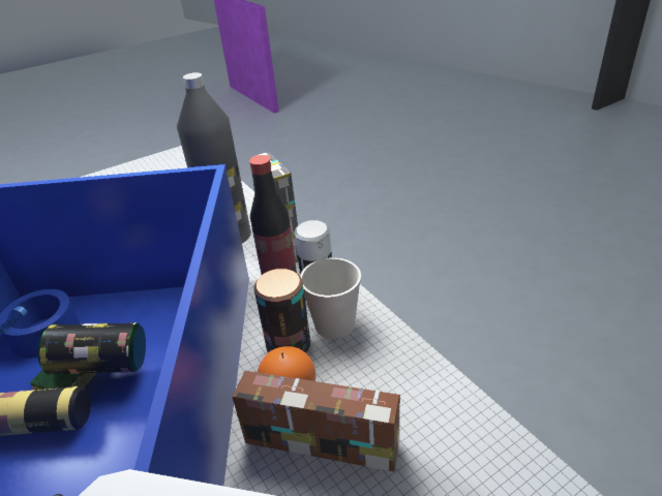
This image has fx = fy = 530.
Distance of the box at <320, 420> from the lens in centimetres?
58.0 cm.
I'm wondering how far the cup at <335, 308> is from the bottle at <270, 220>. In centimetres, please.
16.9 cm.
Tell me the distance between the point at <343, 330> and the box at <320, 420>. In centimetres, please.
20.6 cm.
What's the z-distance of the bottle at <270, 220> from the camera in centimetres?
79.1 cm.
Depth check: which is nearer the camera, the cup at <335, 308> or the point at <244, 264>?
The cup at <335, 308>.
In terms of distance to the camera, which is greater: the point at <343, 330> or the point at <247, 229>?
The point at <247, 229>.
